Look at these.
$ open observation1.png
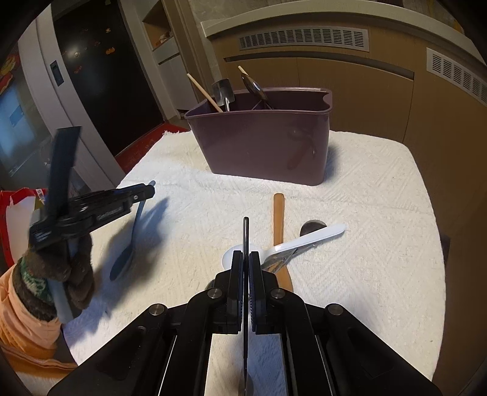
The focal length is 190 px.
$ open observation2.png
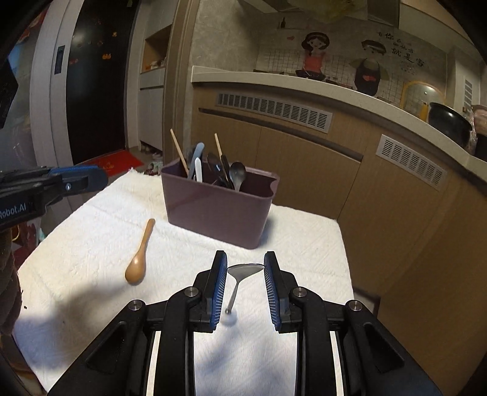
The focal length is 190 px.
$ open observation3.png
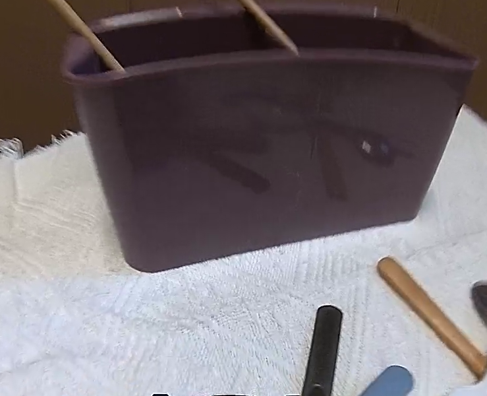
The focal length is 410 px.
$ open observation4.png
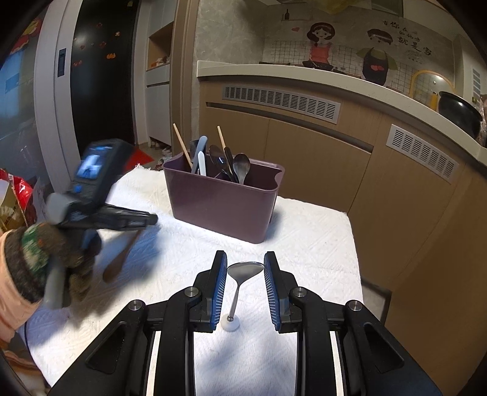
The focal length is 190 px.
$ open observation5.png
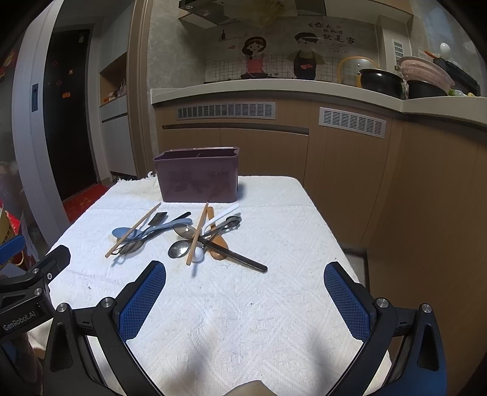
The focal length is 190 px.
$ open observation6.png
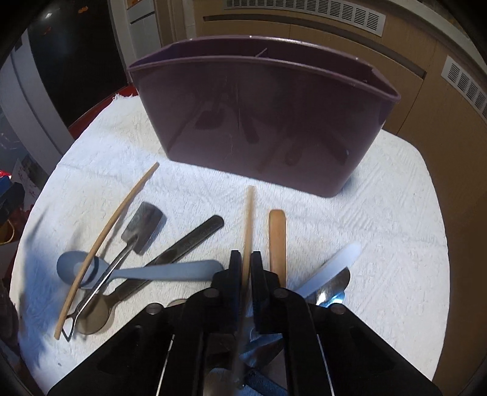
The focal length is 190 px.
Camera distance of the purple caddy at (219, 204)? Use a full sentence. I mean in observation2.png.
The camera's distance to the purple caddy at (219, 204) comes out to 27.8 centimeters.
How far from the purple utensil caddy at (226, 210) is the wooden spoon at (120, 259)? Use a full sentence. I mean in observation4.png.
Between the wooden spoon at (120, 259) and the purple utensil caddy at (226, 210), the distance is 19.2 centimeters.
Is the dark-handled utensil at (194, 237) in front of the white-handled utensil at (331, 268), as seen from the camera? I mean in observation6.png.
No
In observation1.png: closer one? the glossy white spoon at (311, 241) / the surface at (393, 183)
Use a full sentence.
In the depth comparison of the glossy white spoon at (311, 241) and the surface at (393, 183), the closer one is the glossy white spoon at (311, 241).
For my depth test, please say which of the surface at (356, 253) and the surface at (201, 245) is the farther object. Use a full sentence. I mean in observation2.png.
Depth comparison of the surface at (356, 253) and the surface at (201, 245): the farther is the surface at (356, 253).
